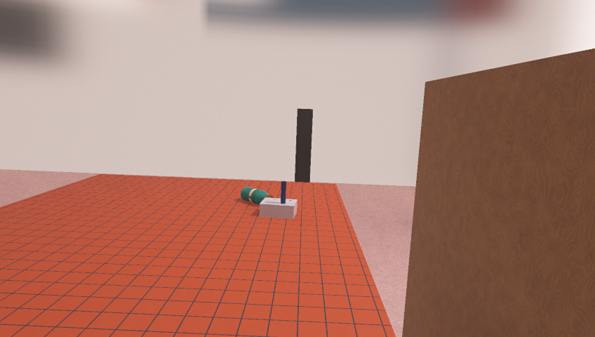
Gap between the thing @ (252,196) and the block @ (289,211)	1.5 cm
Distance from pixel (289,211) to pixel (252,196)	16.8 cm
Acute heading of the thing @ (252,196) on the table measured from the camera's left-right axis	43 deg
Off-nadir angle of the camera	81 deg
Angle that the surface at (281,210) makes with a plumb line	0 deg
